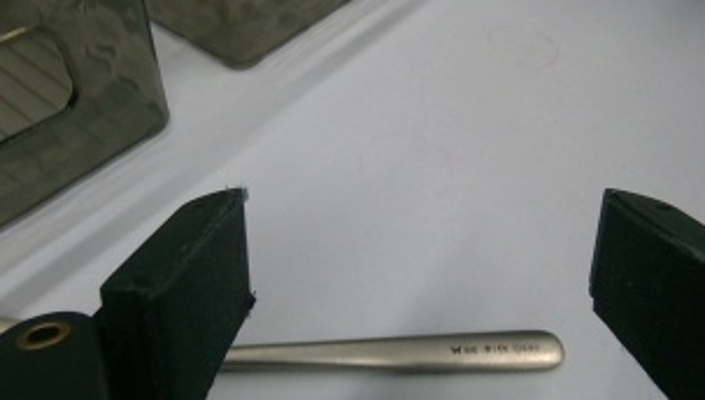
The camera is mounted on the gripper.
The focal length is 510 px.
Find the distance between the fork at x=396, y=354 and the camera. (Unit: cm) Round it. Don't use digits.
=> sixteen centimetres
Find the distance between the spot at x=454, y=310 and the camera. (Unit: cm) Round it. Don't use digits.
=> seventeen centimetres
Find the distance between the spot at x=387, y=73 and the camera. (Unit: cm) Round it. Don't use digits.
=> twenty-five centimetres
Find the distance between the spot at x=336, y=254 and the camera. (Unit: cm) Round it. Don't use digits.
=> eighteen centimetres
Find the distance between the spot at x=166, y=289 and the camera. (Unit: cm) Round it. Don't use digits.
=> seven centimetres
Find the distance between the spot at x=361, y=317 and the camera. (Unit: cm) Round it. Don't use digits.
=> seventeen centimetres
Estimate depth: the spot at x=664, y=170. (Unit: cm) Round it. Don't use digits.
=> twenty-three centimetres
